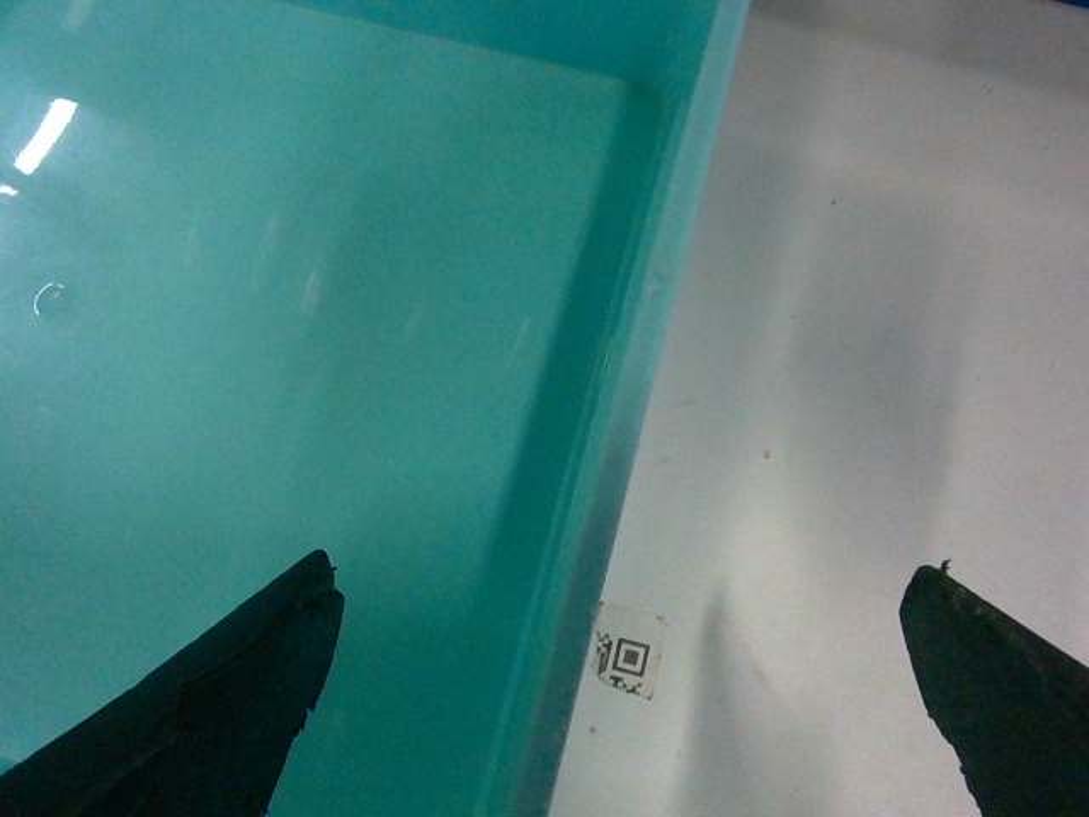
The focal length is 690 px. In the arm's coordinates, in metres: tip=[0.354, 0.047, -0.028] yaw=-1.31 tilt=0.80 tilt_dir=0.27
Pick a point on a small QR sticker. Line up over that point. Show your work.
Small QR sticker: at (627, 652)
Spot straight below the gripper: (598, 592)
Offset right in the image: about 0.007 m
Offset up in the image: about -0.014 m
Image right, in the arm's axes = (cos(yaw), sin(yaw)) = (cos(-1.31), sin(-1.31)) = (0.258, -0.966)
Image up, in the arm's axes = (-sin(yaw), cos(yaw)) = (0.966, 0.258)
Move = offset right * image right + offset up * image up = 0.007 * (0.258, -0.966) + (-0.014) * (0.966, 0.258) = (-0.012, -0.010) m
Goal = tip + move = (0.354, 0.047) + (-0.012, -0.010) = (0.342, 0.037) m
Length of the move = sqrt((-0.012)^2 + (-0.010)^2) = 0.016 m
Lined up to begin with (within 0.02 m)? 0.016 < 0.02, so yes
